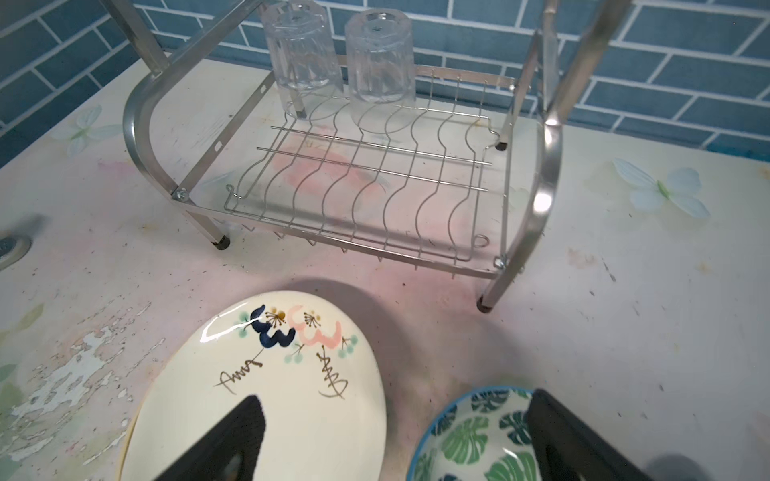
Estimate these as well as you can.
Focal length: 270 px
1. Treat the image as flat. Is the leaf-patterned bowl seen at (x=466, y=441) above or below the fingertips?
below
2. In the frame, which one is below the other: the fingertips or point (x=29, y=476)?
point (x=29, y=476)
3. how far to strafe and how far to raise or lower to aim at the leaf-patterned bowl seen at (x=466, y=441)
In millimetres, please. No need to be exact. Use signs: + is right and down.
[52, 102]
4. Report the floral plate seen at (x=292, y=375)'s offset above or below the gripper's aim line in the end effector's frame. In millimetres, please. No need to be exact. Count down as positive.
105
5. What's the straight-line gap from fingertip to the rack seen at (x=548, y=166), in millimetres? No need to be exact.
162
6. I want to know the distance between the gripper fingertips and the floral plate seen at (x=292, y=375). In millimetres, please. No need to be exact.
168
